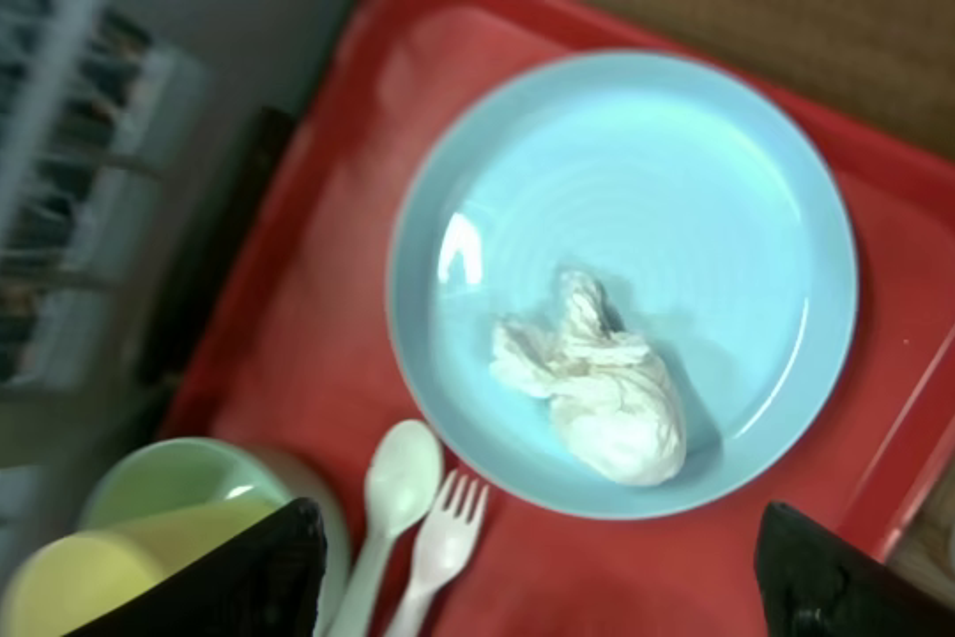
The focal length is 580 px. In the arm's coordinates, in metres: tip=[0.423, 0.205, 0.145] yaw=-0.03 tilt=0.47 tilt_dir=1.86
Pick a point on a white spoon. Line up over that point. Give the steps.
White spoon: pixel (405, 471)
Spot straight below the gripper: (595, 409)
Gap right in the picture ≈ -0.085 m
Gap up in the picture ≈ -0.032 m
Picture right, in the arm's axes = (cos(yaw), sin(yaw)) = (cos(-0.03), sin(-0.03)) = (1.000, -0.030)
Picture up, in the arm's axes = (-sin(yaw), cos(yaw)) = (0.030, 1.000)
Move = gap right * picture right + gap up * picture up = -0.085 * (1.000, -0.030) + (-0.032) * (0.030, 1.000) = (-0.086, -0.029) m
New position = tip + move = (0.423, 0.205) + (-0.086, -0.029) = (0.337, 0.176) m
Length of the move = sqrt((-0.086)^2 + (-0.029)^2) = 0.091 m
Lined up before moving (within 0.02 m)? 0.091 >= 0.02, so no
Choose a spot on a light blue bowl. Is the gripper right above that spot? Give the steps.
Light blue bowl: pixel (625, 170)
Spot straight below the gripper: (595, 409)
Gap right in the picture ≈ 0.011 m
Gap up in the picture ≈ 0.099 m
Picture right, in the arm's axes = (cos(yaw), sin(yaw)) = (cos(-0.03), sin(-0.03)) = (1.000, -0.030)
Picture up, in the arm's axes = (-sin(yaw), cos(yaw)) = (0.030, 1.000)
Move = gap right * picture right + gap up * picture up = 0.011 * (1.000, -0.030) + 0.099 * (0.030, 1.000) = (0.014, 0.099) m
New position = tip + move = (0.423, 0.205) + (0.014, 0.099) = (0.437, 0.304) m
Length of the move = sqrt(0.014^2 + 0.099^2) = 0.100 m
Lined up (within 0.02 m)? 0.100 >= 0.02, so no
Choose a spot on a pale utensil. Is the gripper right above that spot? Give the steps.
Pale utensil: pixel (448, 531)
Spot straight below the gripper: (595, 409)
Gap right in the picture ≈ -0.066 m
Gap up in the picture ≈ -0.058 m
Picture right, in the arm's axes = (cos(yaw), sin(yaw)) = (cos(-0.03), sin(-0.03)) = (1.000, -0.030)
Picture up, in the arm's axes = (-sin(yaw), cos(yaw)) = (0.030, 1.000)
Move = gap right * picture right + gap up * picture up = -0.066 * (1.000, -0.030) + (-0.058) * (0.030, 1.000) = (-0.068, -0.056) m
New position = tip + move = (0.423, 0.205) + (-0.068, -0.056) = (0.355, 0.149) m
Length of the move = sqrt((-0.068)^2 + (-0.056)^2) = 0.088 m
Lined up (within 0.02 m)? 0.088 >= 0.02, so no
